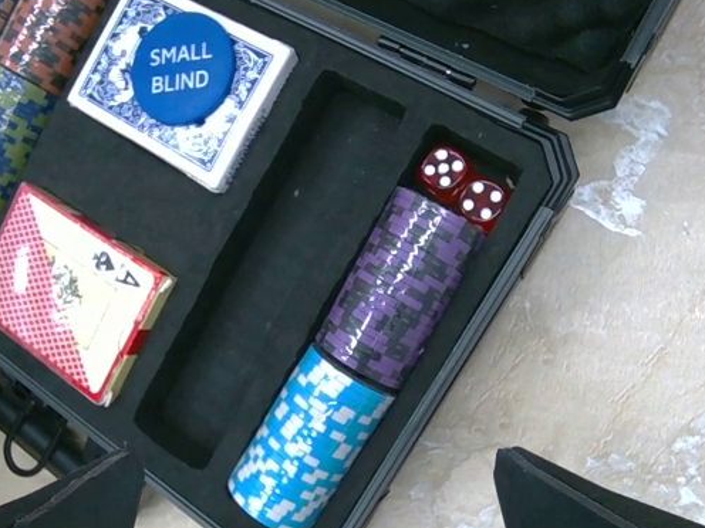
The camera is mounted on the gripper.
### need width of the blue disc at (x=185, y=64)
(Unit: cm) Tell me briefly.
Measured across, the blue disc at (x=185, y=64) comes to 4.8 cm.

